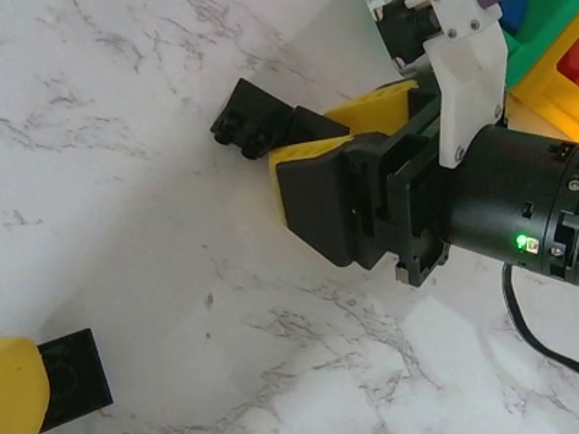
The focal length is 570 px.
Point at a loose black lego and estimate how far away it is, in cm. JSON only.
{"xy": [75, 378], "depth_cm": 22.1}
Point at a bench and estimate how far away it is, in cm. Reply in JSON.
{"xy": [35, 167], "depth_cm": 25.8}
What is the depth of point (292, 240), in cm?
30.3
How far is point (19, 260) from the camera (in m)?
0.24
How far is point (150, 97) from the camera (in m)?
0.29
